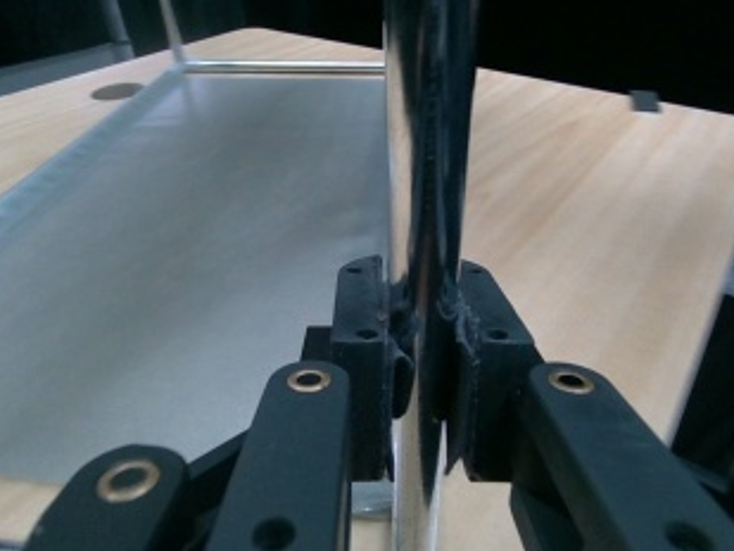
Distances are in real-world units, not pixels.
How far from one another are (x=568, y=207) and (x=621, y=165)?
3.05 inches

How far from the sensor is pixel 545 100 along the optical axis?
45.4 cm

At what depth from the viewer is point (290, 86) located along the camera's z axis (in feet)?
1.618

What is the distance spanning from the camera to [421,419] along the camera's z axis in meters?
0.088

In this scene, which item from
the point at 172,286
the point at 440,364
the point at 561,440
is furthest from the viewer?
the point at 172,286

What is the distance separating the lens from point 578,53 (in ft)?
3.526

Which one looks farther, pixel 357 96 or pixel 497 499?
pixel 357 96

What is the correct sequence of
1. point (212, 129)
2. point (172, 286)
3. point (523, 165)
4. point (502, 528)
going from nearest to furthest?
point (502, 528) → point (172, 286) → point (523, 165) → point (212, 129)

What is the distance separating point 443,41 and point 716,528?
0.202 feet

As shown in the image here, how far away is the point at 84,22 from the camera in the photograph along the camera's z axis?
1.586 metres

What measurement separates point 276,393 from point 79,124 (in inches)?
17.77

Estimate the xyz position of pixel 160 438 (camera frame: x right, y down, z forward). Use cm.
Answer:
(-7.6, 6.0, 19.0)

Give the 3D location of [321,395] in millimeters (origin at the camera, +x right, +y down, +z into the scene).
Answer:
(-6, 16, 68)

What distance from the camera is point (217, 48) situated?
601 millimetres

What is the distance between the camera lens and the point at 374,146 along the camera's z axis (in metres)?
0.385

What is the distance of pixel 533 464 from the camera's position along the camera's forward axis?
0.073m

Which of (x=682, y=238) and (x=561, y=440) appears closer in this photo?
(x=561, y=440)

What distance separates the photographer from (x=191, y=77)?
1.724 ft

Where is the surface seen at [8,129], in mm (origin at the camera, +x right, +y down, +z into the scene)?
(-302, -123, 425)

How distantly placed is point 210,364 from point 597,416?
181 mm

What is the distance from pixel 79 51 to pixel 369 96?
5.203ft

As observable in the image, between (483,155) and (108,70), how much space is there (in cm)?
43.0

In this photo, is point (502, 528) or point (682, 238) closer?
point (502, 528)
